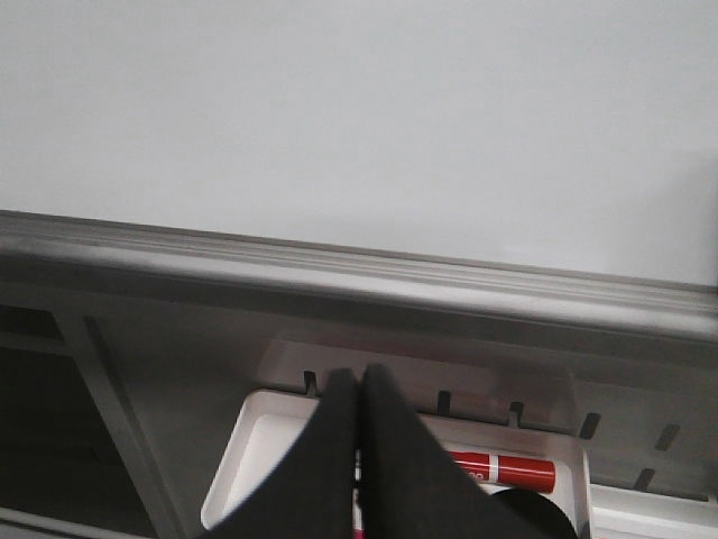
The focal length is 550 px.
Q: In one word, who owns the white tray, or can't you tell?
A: Unknown
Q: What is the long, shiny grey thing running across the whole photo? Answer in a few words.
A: A metal rail or ledge
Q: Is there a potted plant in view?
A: No, there is no potted plant in view.
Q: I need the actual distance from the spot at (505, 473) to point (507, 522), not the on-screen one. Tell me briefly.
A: Looks like 279mm.
